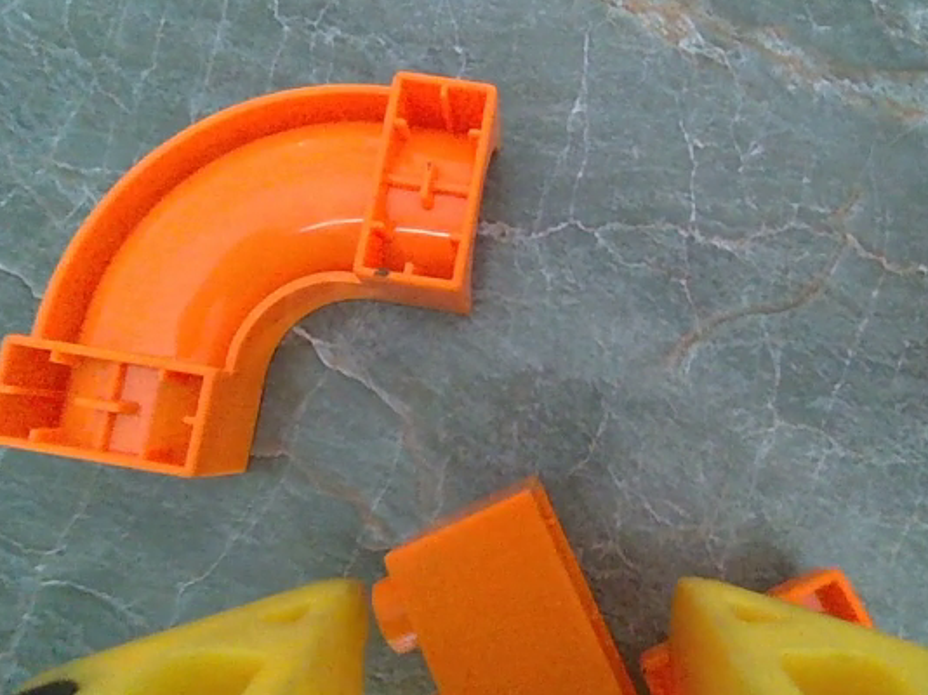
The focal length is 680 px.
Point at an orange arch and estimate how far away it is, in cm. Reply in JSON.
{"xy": [216, 294], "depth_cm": 10.4}
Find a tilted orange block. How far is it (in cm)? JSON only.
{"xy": [511, 622], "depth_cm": 7.8}
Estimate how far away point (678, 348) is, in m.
0.113
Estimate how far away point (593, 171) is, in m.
0.118
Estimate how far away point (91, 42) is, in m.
0.122
